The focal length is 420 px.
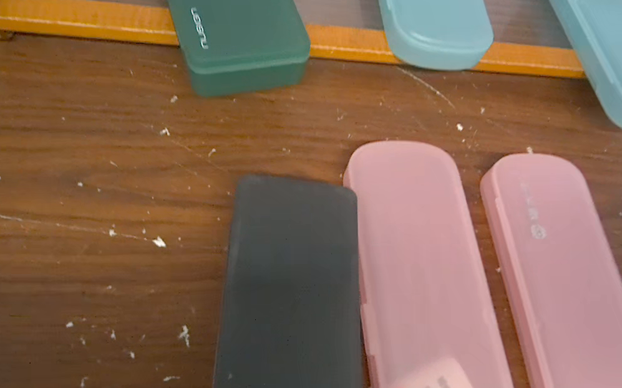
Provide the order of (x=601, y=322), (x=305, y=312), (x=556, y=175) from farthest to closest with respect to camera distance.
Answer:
1. (x=556, y=175)
2. (x=601, y=322)
3. (x=305, y=312)

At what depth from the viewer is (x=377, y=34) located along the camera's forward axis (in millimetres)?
295

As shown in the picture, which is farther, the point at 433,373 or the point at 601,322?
the point at 601,322

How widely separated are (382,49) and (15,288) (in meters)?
0.249

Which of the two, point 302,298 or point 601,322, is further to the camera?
point 601,322

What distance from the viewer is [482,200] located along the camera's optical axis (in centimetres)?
28.3

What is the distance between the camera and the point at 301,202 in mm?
227

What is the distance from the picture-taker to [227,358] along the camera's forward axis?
0.188m

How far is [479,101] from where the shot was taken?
0.322m

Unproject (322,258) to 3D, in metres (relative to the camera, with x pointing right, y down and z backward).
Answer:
(0.007, 0.032, -0.217)

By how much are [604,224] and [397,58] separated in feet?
0.625

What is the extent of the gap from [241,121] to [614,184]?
28.7 cm

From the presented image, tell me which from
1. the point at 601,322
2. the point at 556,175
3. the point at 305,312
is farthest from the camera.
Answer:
the point at 556,175

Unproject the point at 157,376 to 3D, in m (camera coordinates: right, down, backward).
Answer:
(-0.073, 0.083, -0.204)

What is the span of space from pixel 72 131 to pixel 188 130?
0.063m

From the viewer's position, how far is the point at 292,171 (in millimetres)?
265

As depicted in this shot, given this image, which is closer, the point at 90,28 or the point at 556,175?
the point at 90,28

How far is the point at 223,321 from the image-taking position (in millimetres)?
195

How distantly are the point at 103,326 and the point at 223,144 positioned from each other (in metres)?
0.114

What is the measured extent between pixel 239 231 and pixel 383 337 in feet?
0.295

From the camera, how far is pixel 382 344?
0.212 m

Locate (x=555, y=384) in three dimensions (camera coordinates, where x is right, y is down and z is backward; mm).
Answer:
(135, 99, -221)

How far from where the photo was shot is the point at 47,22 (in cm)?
24.8
